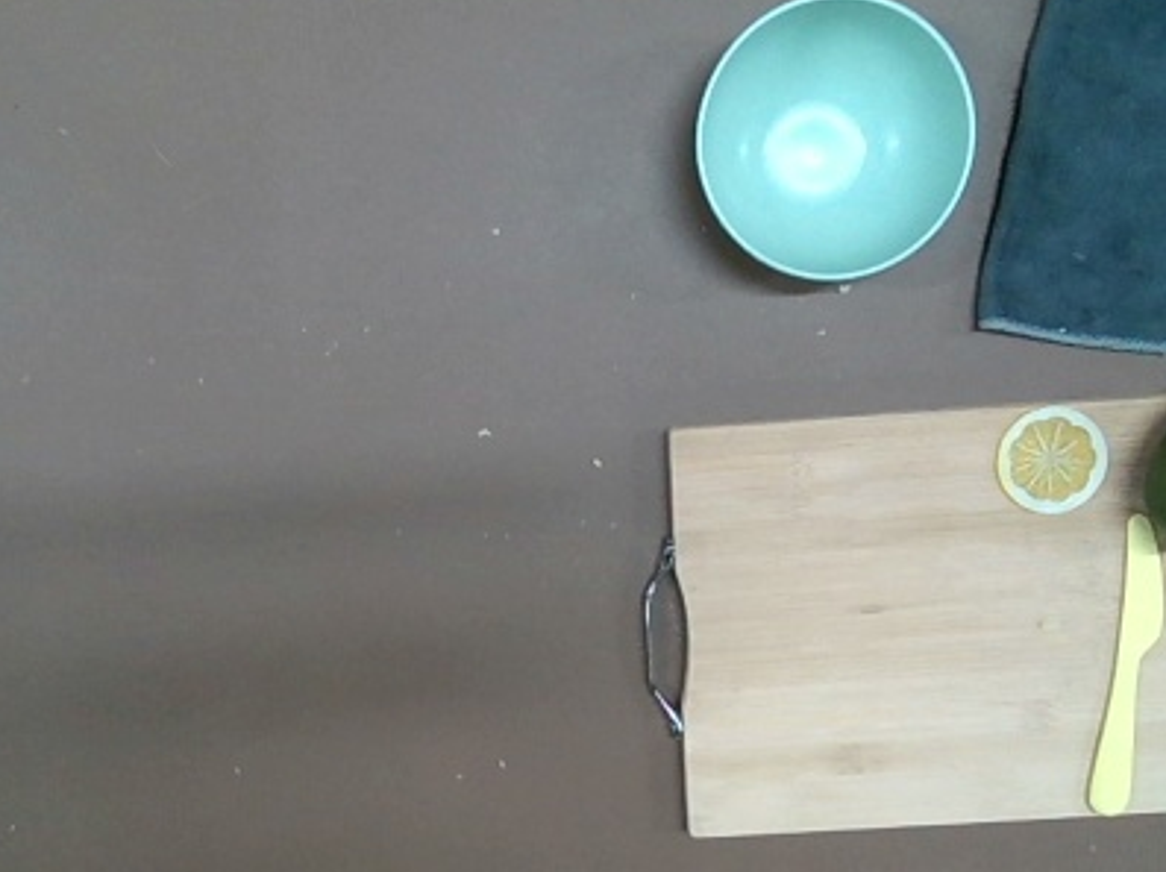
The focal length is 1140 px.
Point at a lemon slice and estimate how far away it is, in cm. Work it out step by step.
Pixel: (1049, 462)
Edges: (997, 459), (1105, 459)
Size in pixels = 1105 - 997 = 108 px
Actual size ~ 5.8 cm
Distance from the camera = focal length * actual size / size in pixels = 1140 * 5.8 / 108 = 61.2 cm
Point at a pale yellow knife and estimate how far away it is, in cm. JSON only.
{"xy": [1141, 609], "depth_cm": 62.3}
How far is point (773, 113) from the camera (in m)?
0.577
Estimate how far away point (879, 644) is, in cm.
63.3
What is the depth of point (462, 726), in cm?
65.6
